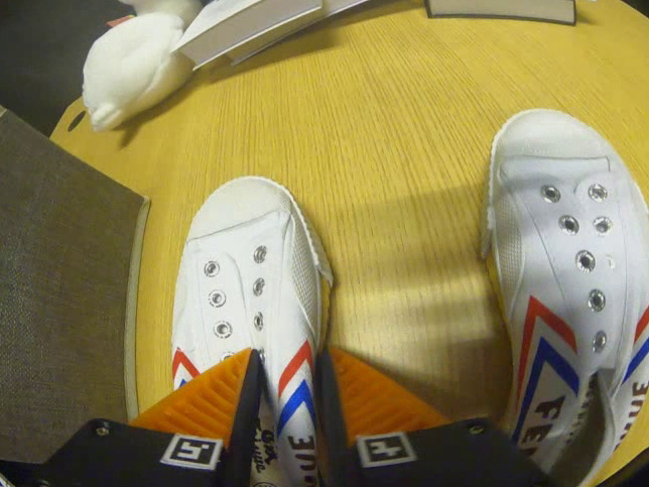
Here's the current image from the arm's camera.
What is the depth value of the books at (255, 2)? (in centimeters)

approximately 20.9 centimeters

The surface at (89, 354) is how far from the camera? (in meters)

approximately 0.170 meters

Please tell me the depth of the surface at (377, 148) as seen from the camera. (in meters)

approximately 0.209 meters

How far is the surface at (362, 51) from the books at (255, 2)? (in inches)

approximately 4.4 inches

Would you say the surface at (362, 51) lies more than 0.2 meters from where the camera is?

yes

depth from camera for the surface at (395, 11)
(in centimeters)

approximately 26.3 centimeters

